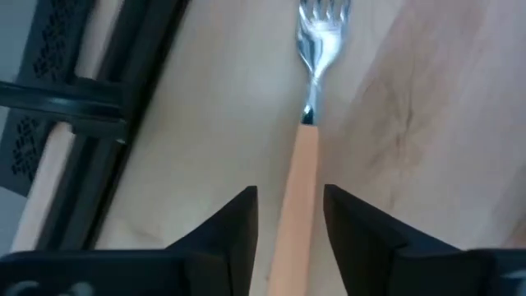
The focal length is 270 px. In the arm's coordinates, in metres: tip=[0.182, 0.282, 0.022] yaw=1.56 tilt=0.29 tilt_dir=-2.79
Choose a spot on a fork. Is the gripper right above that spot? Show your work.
Fork: at (302, 164)
Spot straight below the gripper: (291, 185)
Gap right in the picture ≈ 0.006 m
Gap up in the picture ≈ 0.011 m
Picture right, in the arm's axes = (cos(yaw), sin(yaw)) = (cos(1.56), sin(1.56)) = (0.011, 1.000)
Picture up, in the arm's axes = (-sin(yaw), cos(yaw)) = (-1.000, 0.011)
Move = gap right × picture right + gap up × picture up = 0.006 × (0.011, 1.000) + 0.011 × (-1.000, 0.011) = (-0.011, 0.006) m
New position = tip + move = (0.182, 0.282) + (-0.011, 0.006) = (0.171, 0.288) m
Distance to move = √((-0.011)² + 0.006²) = 0.013 m
Lined up (within 0.02 m)? 0.013 < 0.02, so yes
